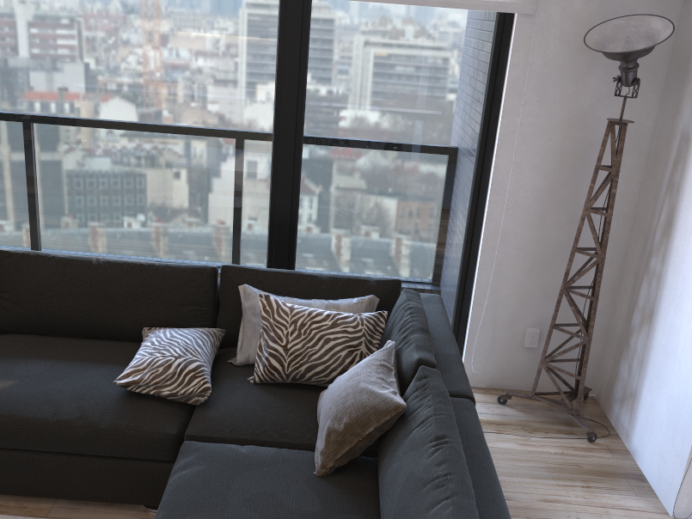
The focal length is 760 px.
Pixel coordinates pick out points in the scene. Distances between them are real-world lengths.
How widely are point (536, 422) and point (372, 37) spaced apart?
1930 mm

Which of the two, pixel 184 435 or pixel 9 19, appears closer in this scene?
pixel 184 435

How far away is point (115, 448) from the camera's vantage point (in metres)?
2.60

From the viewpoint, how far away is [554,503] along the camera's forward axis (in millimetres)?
2987

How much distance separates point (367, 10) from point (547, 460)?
2115 mm

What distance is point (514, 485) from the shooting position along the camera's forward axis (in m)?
3.09

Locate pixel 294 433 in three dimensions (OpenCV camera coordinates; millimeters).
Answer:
(-181, 612, 2649)

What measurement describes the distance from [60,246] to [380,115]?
1696mm

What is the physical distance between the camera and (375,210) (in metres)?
3.70

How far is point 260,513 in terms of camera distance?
85.3 inches

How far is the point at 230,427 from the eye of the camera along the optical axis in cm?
264

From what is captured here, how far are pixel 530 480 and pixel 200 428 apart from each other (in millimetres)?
1402

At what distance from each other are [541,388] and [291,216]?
1.55 metres

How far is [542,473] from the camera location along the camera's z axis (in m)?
3.18

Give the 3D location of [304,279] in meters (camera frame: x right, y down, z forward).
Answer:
(-0.18, 0.09, 3.23)

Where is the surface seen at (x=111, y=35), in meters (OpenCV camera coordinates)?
(-1.06, -1.01, 3.45)

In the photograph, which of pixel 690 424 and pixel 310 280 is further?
pixel 310 280

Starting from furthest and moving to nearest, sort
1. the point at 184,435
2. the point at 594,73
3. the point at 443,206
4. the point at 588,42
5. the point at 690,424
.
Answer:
the point at 443,206 → the point at 594,73 → the point at 588,42 → the point at 690,424 → the point at 184,435

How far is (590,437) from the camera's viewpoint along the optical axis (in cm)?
345

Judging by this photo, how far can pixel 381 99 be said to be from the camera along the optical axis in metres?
3.53

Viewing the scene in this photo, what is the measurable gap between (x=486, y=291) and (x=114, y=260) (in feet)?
5.76

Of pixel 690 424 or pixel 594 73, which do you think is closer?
pixel 690 424

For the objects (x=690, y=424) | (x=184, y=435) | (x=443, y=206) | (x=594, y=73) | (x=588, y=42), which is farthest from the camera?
(x=443, y=206)
